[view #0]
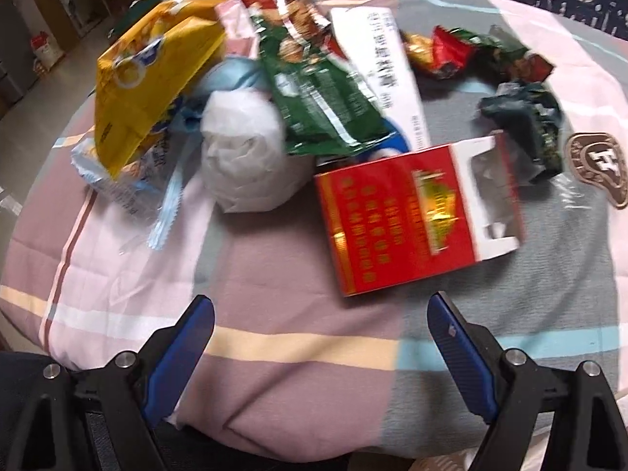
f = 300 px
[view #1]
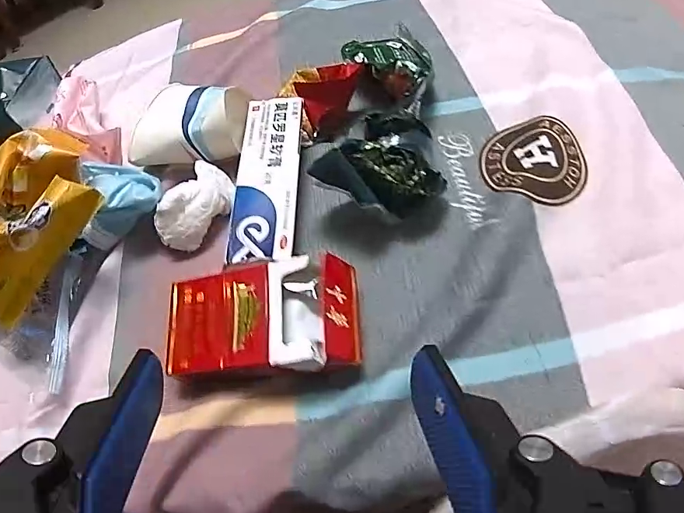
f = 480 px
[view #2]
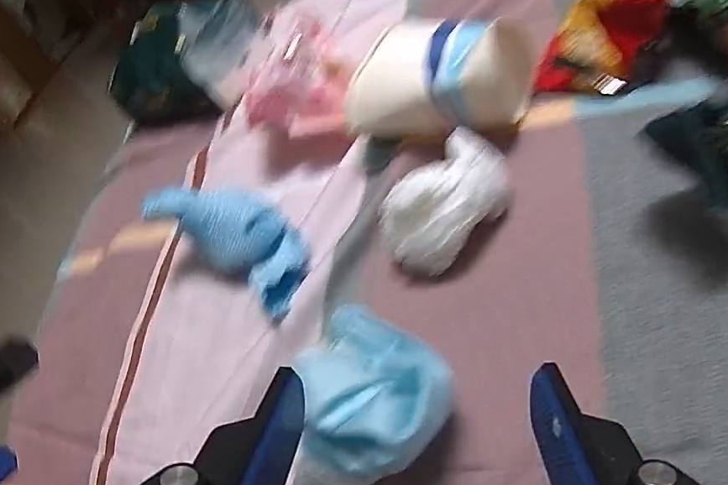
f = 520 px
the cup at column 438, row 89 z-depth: 240 mm
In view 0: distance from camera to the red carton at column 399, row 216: 127 mm
